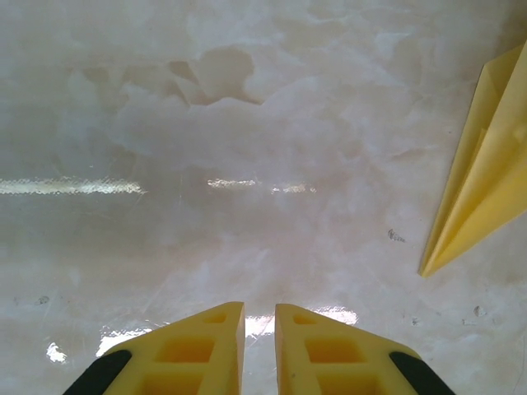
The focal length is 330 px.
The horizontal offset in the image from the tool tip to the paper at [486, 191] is 14 centimeters right.
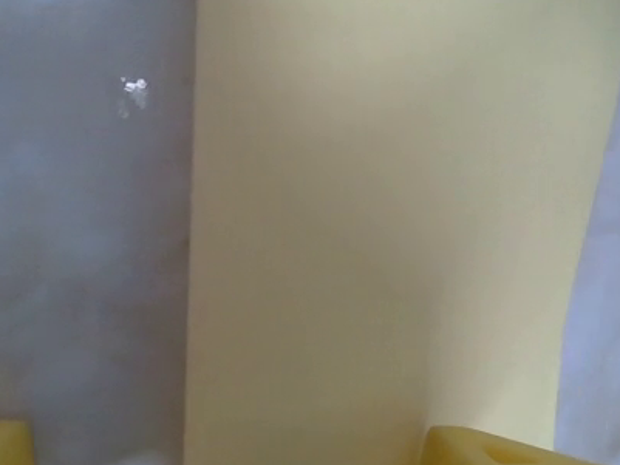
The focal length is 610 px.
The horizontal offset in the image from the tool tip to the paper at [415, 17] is 3 centimeters right.
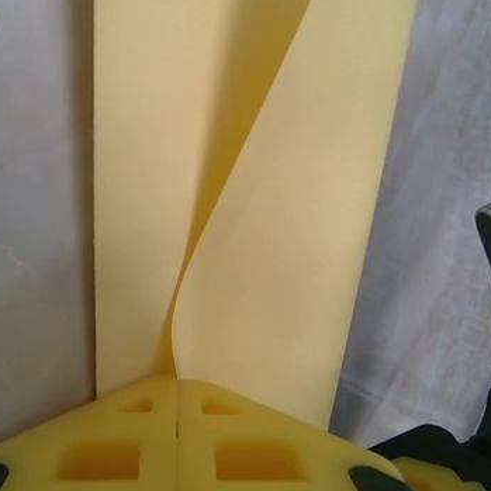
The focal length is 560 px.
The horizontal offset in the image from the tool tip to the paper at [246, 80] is 1 centimeter right.
